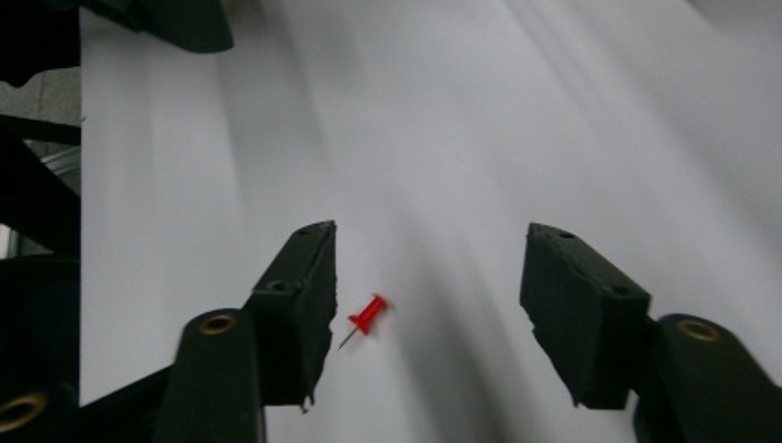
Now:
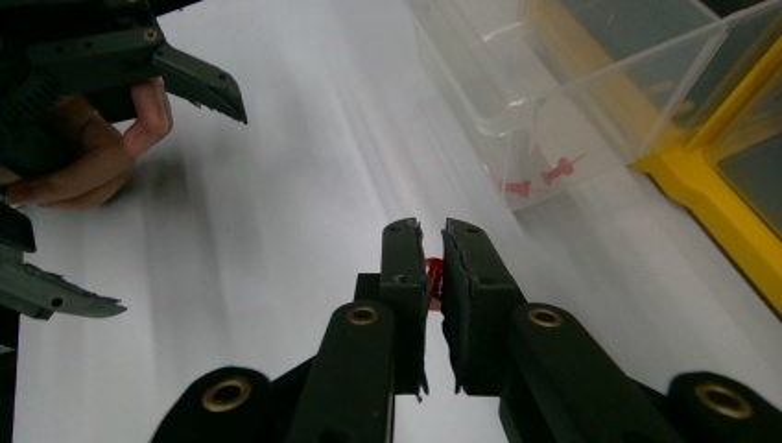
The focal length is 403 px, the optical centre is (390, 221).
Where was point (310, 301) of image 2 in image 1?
[430, 116]
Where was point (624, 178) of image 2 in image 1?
out of view
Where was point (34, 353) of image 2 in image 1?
[96, 186]
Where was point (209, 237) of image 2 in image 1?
[295, 60]
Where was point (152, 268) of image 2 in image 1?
[228, 96]
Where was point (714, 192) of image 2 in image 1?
out of view
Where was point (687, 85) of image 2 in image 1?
out of view
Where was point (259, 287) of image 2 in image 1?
[362, 105]
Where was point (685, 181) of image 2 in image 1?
out of view
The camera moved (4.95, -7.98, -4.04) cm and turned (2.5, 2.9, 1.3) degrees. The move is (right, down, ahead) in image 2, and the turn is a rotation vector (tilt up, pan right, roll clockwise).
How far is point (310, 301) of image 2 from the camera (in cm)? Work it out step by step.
In image 1: (430, 116)
Lens distortion: small
Corrected for the turn = (430, 116) rotated by (-2.5, -2.9, -1.3) degrees = (407, 134)
Disparity in y = 134 - 301 = -167 px
Pixels from centre = 134 - 221 = -87 px
Depth = (focal length * move down - pixels from centre * move ahead) / disparity = (403 * (-7.98) - (-87) * (-4.04)) / (-167) = (-3215.94 - 351.48) / (-167) = -3567.42 / (-167) = 21.4 cm
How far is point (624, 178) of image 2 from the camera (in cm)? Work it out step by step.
In image 1: out of view, so can't triangulate
Depth by eye ≈ 21.6 cm
